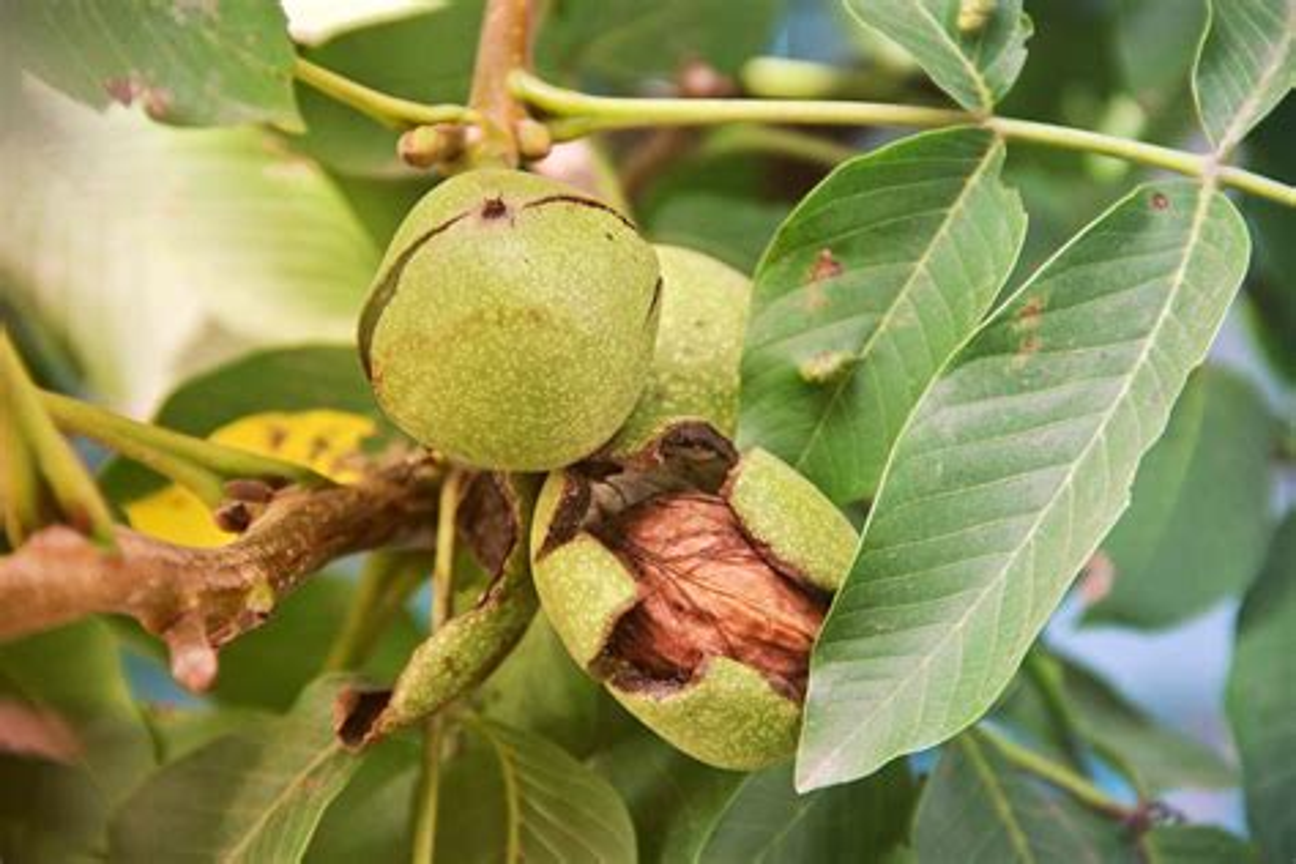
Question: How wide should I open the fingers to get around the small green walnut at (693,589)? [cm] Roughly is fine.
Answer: 4 cm

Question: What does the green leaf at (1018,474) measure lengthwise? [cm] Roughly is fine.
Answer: 10 cm

